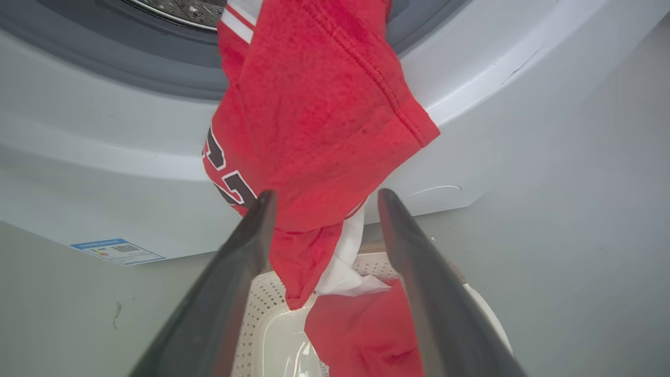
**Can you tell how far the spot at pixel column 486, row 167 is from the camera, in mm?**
329 mm

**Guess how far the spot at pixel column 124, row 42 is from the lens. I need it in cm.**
15.2 cm

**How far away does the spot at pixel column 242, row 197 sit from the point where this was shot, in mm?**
202 mm

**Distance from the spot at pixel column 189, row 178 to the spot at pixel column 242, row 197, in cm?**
7.3 cm

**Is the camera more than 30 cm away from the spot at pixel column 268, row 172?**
Nope

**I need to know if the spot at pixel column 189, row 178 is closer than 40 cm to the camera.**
Yep

